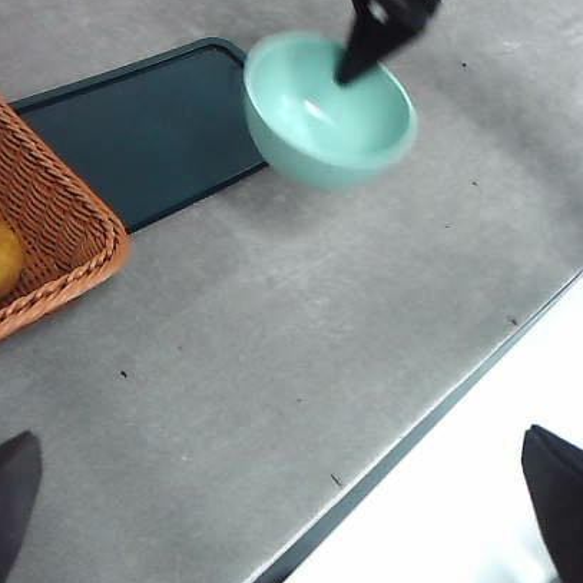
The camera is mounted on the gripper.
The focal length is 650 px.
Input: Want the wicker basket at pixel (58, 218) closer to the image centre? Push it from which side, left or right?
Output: left
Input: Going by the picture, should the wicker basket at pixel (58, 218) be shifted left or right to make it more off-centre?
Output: left
